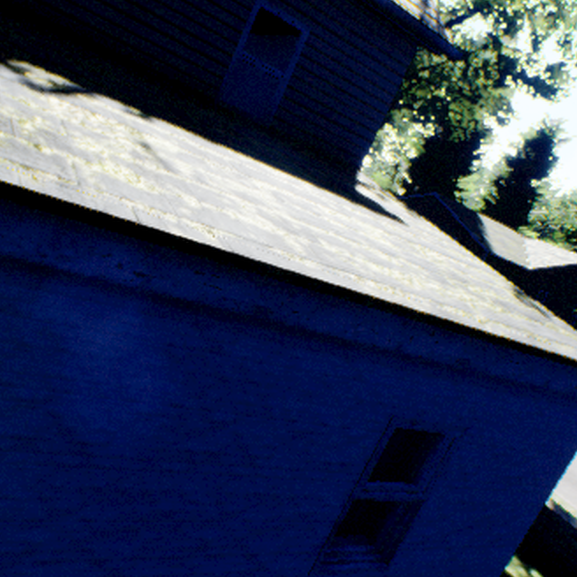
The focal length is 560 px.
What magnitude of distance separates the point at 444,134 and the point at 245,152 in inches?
1803

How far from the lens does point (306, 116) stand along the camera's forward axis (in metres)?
9.01

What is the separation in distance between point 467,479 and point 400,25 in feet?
22.5

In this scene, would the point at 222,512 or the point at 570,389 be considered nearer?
the point at 222,512

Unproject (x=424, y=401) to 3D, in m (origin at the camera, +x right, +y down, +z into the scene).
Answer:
(1.06, 0.90, 4.84)

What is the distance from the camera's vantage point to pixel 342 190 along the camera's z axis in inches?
276

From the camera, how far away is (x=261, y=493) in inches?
166

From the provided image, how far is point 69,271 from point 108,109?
2.09 meters

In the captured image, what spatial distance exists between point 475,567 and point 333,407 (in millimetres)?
3562

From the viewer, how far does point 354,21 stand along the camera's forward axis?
8798 millimetres

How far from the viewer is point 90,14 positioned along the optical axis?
6.65m

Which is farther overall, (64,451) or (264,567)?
(264,567)

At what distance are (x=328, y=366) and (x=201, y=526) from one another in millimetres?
1446

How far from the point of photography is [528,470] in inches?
248

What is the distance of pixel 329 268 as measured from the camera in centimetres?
378

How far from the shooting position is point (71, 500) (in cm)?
331

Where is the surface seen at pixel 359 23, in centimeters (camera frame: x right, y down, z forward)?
(106, -415, 886)

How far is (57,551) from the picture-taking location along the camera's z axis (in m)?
3.41

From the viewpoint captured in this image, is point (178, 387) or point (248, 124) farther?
point (248, 124)

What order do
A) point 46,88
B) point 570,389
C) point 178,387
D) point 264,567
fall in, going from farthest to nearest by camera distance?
1. point 570,389
2. point 264,567
3. point 46,88
4. point 178,387

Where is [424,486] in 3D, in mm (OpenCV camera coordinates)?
(1180, 1767, 5416)

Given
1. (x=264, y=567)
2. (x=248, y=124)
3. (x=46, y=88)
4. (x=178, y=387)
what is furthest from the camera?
(x=248, y=124)

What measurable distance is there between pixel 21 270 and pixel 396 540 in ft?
14.6
